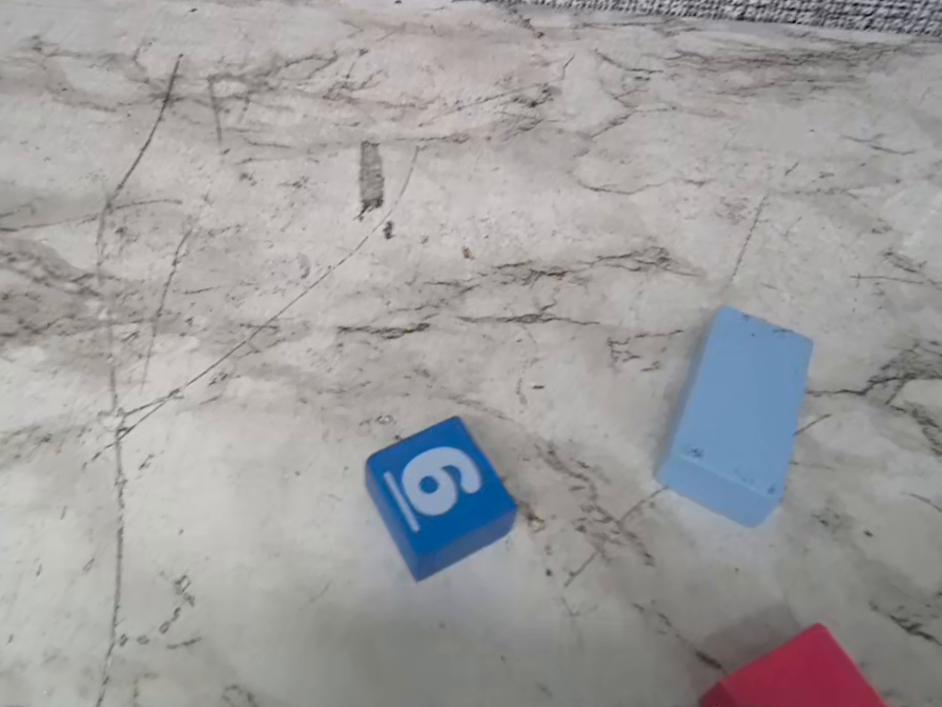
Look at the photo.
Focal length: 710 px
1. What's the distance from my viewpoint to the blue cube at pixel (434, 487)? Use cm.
About 18.2 centimeters
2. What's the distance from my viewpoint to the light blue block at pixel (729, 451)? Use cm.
About 19.1 centimeters
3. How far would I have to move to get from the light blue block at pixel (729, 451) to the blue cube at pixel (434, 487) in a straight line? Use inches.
About 3.2 inches
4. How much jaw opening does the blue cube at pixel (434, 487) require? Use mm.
About 31 millimeters
